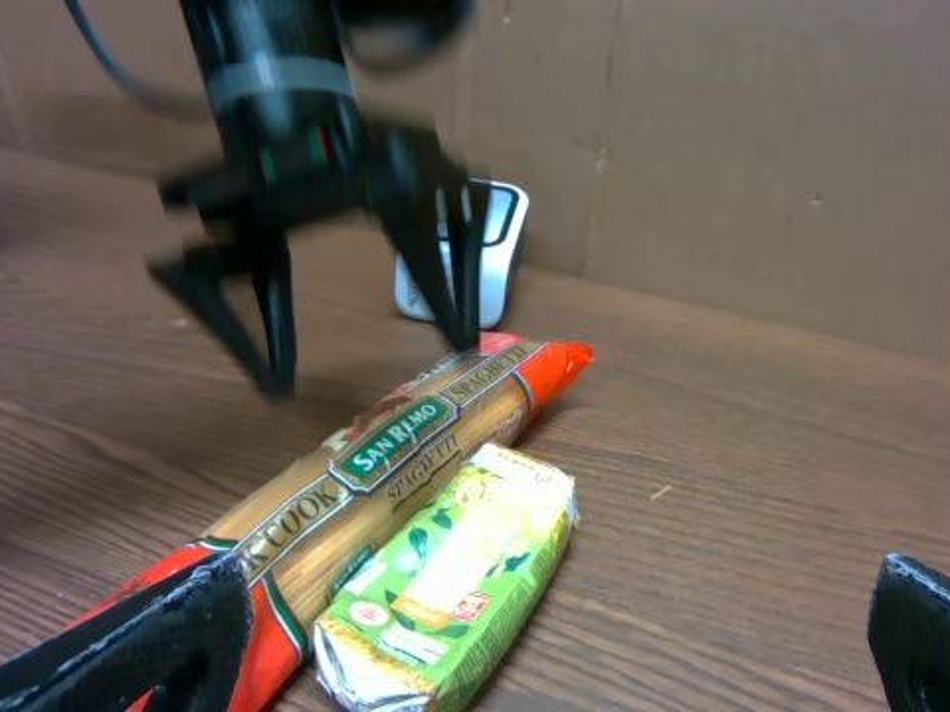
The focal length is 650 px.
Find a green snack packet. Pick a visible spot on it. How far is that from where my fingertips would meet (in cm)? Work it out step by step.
Where the fingertips would meet: pixel (555, 589), depth ≈ 9.5 cm
Green snack packet: pixel (418, 623), depth ≈ 24.4 cm
Forward = object depth − fingertip depth = 24.4 − 9.5 = 14.9 cm
Right of the fingertips ≈ -5.2 cm
Down from the fingertips ≈ 6.8 cm
Straight-line distance = √(forward² + right² + down²) = √(14.9² + (-5.2)² + 6.8²) = 17.2 cm
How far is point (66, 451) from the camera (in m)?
0.347
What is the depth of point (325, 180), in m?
0.233
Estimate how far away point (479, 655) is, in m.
0.240
